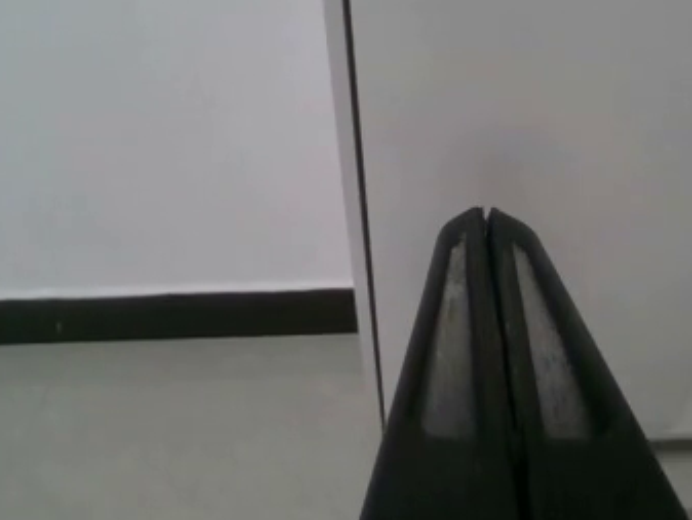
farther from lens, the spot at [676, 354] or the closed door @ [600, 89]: the spot at [676, 354]
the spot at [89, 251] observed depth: 0.740 m
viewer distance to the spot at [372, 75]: 0.311 m
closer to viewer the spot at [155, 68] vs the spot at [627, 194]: the spot at [627, 194]
